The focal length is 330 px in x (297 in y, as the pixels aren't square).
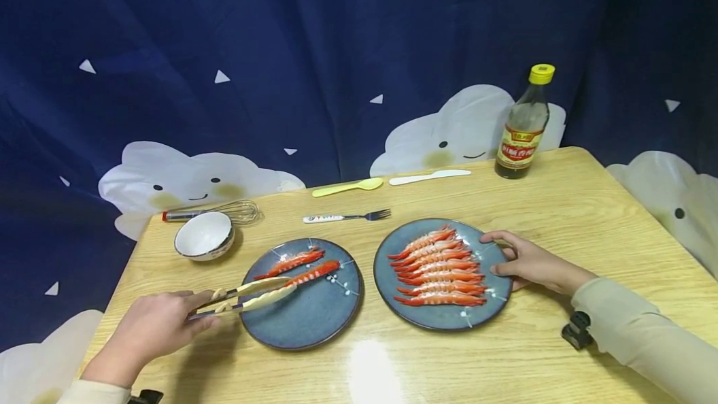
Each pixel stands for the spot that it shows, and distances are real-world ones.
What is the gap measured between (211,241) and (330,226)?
0.225 meters

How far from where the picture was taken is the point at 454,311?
1.651ft

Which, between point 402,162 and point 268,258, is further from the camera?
point 402,162

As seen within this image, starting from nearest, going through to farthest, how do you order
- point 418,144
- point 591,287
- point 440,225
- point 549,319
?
point 591,287
point 549,319
point 440,225
point 418,144

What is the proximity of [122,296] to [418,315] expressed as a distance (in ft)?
1.802

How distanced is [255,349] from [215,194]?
1.231 feet

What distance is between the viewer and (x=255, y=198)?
734mm

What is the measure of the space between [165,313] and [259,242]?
11.26 inches

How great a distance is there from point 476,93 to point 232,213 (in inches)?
21.19

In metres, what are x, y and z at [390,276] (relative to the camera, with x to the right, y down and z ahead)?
(0.052, 0.135, 0.550)

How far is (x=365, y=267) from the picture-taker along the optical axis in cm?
58.1

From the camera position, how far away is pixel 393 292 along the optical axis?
20.71 inches

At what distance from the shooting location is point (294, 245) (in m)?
0.607

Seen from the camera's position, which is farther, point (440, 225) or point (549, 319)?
point (440, 225)

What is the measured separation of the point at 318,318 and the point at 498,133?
0.509 m

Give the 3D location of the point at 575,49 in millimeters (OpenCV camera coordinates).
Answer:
(335, -263, 510)

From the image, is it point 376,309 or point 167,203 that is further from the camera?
point 167,203

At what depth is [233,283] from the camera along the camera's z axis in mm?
592

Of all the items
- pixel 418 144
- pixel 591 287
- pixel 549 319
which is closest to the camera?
pixel 591 287

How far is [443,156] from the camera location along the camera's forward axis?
692 millimetres

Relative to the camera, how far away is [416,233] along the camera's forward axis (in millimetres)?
585

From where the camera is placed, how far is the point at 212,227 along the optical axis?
60.7cm

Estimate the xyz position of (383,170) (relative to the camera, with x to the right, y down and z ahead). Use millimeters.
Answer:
(53, -78, 718)
